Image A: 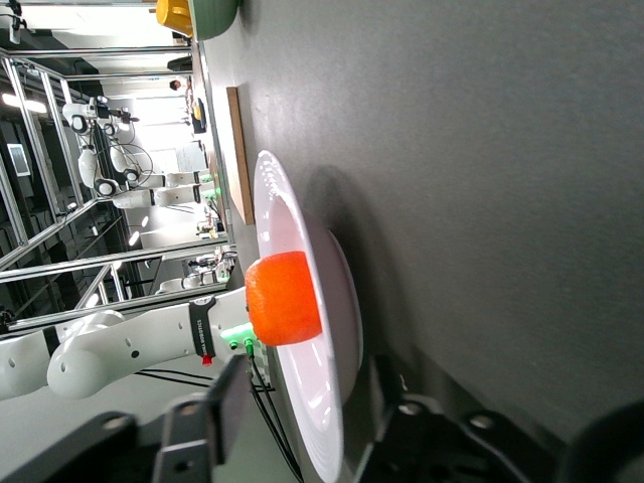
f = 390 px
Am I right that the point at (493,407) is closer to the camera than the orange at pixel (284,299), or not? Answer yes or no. Yes
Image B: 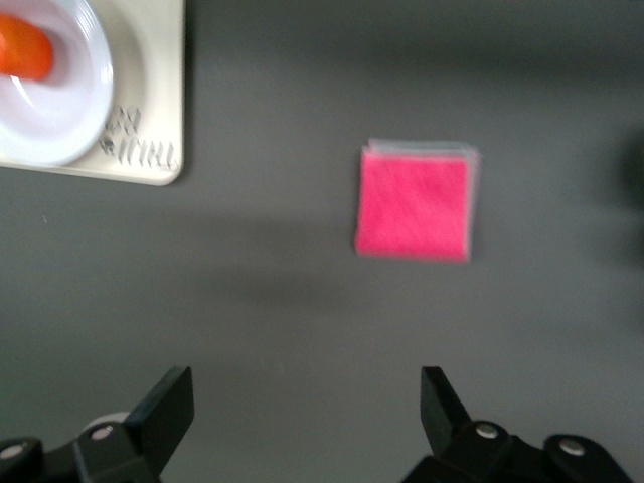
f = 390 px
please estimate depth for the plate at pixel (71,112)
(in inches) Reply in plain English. The estimated depth of the plate at pixel (71,112) from the camera is 19.0 inches.
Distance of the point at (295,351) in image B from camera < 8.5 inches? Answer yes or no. No
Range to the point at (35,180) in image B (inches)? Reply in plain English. The camera is separated from the point at (35,180) in image B by 20.3 inches.
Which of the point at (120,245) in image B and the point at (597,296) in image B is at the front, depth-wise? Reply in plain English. Between the point at (120,245) in image B and the point at (597,296) in image B, the one closer to the camera is the point at (597,296) in image B.
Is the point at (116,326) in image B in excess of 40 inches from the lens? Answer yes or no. No
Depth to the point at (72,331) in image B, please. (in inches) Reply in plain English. From the lens, the point at (72,331) in image B is about 22.0 inches away.
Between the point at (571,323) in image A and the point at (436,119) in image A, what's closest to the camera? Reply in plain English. Looking at the point at (571,323) in image A and the point at (436,119) in image A, what sits nearer the lens is the point at (571,323) in image A.
